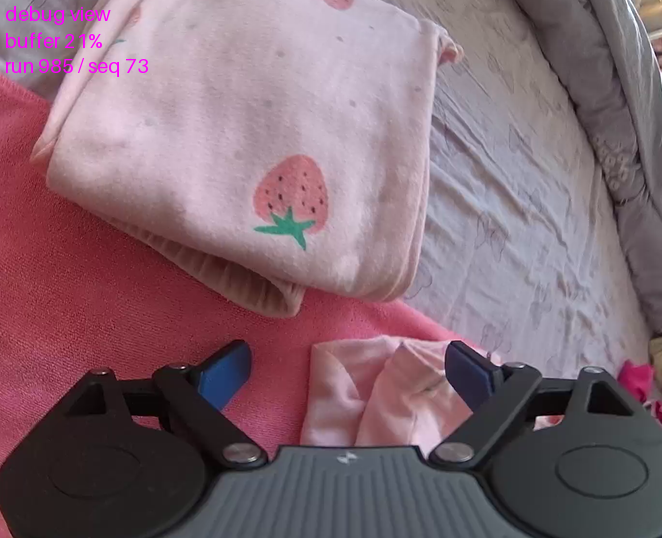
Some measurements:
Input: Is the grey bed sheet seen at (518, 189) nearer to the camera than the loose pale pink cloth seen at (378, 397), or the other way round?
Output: the loose pale pink cloth
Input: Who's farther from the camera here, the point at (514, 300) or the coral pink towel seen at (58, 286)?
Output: the point at (514, 300)
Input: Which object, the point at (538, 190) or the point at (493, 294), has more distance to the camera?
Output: the point at (538, 190)
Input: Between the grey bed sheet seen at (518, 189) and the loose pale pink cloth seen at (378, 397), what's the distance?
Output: approximately 0.270 m
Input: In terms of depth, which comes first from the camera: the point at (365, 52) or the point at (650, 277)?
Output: the point at (365, 52)
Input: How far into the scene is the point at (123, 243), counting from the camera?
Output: approximately 0.128 m
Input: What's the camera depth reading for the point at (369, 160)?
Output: approximately 0.151 m
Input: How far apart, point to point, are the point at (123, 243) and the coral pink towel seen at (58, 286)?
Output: approximately 0.033 m
